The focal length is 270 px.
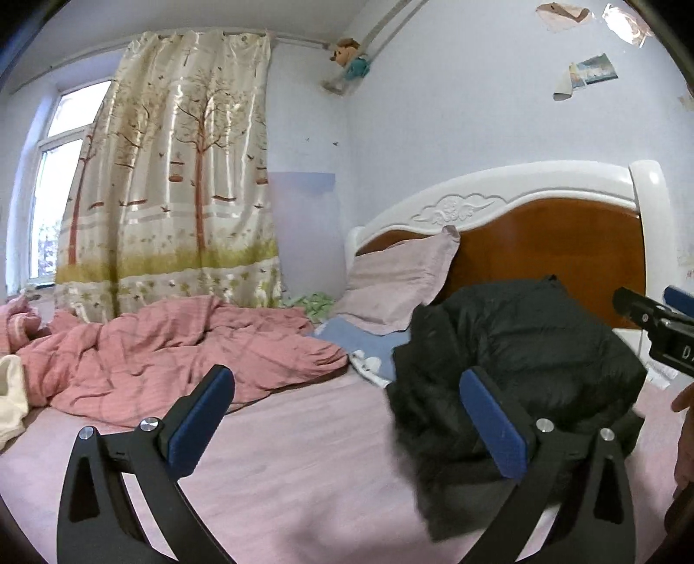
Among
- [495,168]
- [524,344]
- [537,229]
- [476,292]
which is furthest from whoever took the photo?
[495,168]

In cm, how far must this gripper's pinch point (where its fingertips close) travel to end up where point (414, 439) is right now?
12.8

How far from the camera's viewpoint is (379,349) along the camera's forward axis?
62.3cm

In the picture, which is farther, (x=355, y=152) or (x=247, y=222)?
(x=355, y=152)

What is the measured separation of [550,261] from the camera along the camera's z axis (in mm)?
538

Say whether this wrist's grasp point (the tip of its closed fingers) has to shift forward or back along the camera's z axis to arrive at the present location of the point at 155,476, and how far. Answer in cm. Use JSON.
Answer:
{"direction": "back", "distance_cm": 9.0}

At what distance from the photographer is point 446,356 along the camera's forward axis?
0.697 feet

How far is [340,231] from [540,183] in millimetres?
1089

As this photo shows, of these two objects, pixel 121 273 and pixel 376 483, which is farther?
pixel 121 273

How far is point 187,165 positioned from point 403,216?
1010mm

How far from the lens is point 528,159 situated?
57.6 cm

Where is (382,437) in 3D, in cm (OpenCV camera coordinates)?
(6.0, 23.5, 37.4)

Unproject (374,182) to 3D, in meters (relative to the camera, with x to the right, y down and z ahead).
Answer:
(0.153, -0.549, 1.284)

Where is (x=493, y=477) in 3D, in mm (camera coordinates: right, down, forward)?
(132, 167, 165)

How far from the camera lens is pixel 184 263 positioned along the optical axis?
100.1 cm

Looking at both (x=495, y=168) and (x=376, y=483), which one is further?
(x=495, y=168)

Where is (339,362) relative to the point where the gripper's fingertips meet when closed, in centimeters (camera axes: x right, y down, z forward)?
(-1.3, 13.7, 48.5)

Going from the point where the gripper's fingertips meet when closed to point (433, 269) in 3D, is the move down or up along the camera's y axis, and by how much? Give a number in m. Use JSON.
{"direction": "up", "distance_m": 0.097}

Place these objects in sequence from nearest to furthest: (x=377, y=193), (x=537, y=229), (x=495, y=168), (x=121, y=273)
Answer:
(x=537, y=229) < (x=495, y=168) < (x=121, y=273) < (x=377, y=193)

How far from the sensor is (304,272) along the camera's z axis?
1.384 meters

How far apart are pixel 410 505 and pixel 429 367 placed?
179 mm

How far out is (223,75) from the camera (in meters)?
1.065

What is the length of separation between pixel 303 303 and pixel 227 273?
41.6cm

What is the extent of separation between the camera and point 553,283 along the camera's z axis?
274 millimetres

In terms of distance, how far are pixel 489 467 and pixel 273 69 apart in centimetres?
198.6

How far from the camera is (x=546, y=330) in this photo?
201 mm

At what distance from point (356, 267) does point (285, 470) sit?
101.9 centimetres
